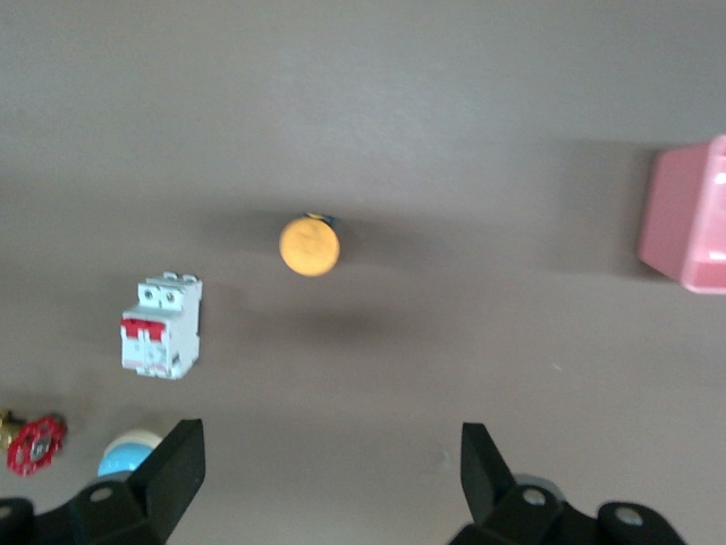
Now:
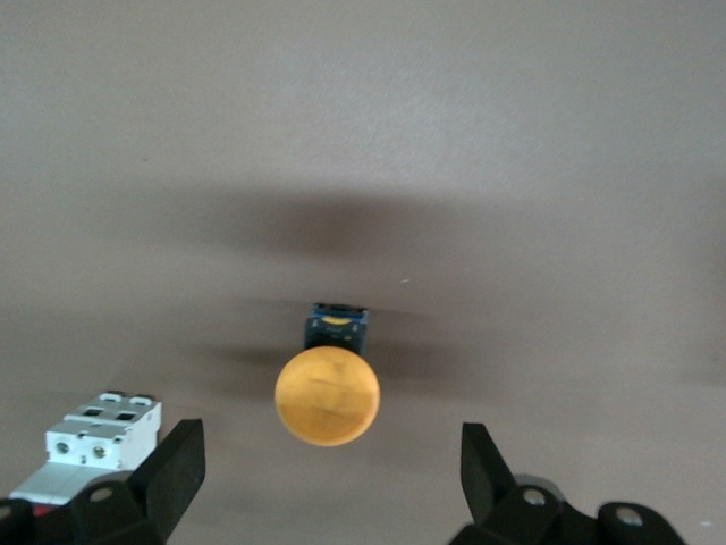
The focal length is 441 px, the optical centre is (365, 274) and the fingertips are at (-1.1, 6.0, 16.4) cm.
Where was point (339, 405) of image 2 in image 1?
[315, 250]
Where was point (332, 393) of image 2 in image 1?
[312, 243]
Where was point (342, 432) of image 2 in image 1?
[317, 265]
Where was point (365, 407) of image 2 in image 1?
[330, 251]
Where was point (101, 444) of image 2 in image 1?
[171, 293]
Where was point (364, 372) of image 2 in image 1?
[330, 233]
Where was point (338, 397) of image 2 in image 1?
[315, 245]
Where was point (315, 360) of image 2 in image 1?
[303, 224]
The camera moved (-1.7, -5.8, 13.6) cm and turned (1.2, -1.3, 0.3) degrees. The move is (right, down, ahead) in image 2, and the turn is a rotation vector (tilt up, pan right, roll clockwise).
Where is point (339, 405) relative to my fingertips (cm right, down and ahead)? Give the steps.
In image 1: (315, 250)
Lens distortion: small
With the camera's turn undone = (315, 250) rotated by (-1.2, 1.3, -0.3) degrees = (325, 260)
Parallax in y = 260 - 405 = -145 px
Pixels from centre = 260 - 274 = -14 px
Depth = (focal length · move down - pixels from centre · move ahead) / parallax = (441 · (-5.8) - (-14) · 13.6) / (-145) = (-2557.8 - (-190.4)) / (-145) = -2367.4 / (-145) = 16.3 cm
Right of the camera = (x - centre x) · depth / focal length = (339 - 365) · 16.3 / 441 = -1.0 cm
Down from the camera = (y - centre y) · depth / focal length = (405 - 274) · 16.3 / 441 = 4.8 cm
From the fingertips = (right, down, depth) - fingertips = (-1.0, 4.8, 16.3) - (-1.1, 6.0, 16.4) = (0.1, -1.2, -0.1) cm
Would closing now pinch that exact spot? maybe
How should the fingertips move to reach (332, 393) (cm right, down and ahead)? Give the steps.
In image 1: (312, 243)
Lens distortion: small
With the camera's turn undone = (312, 243) rotated by (-1.2, 1.3, -0.3) degrees = (322, 253)
Parallax in y = 253 - 393 = -140 px
Pixels from centre = 253 - 274 = -21 px
Depth = (focal length · move down - pixels from centre · move ahead) / parallax = (441 · (-5.8) - (-21) · 13.6) / (-140) = (-2557.8 - (-285.6)) / (-140) = -2272.2 / (-140) = 16.2 cm
Right of the camera = (x - centre x) · depth / focal length = (332 - 365) · 16.2 / 441 = -1.2 cm
Down from the camera = (y - centre y) · depth / focal length = (393 - 274) · 16.2 / 441 = 4.4 cm
From the fingertips = (right, down, depth) - fingertips = (-1.2, 4.4, 16.2) - (-1.1, 6.0, 16.4) = (-0.1, -1.6, -0.2) cm
Would closing now pinch that exact spot? maybe
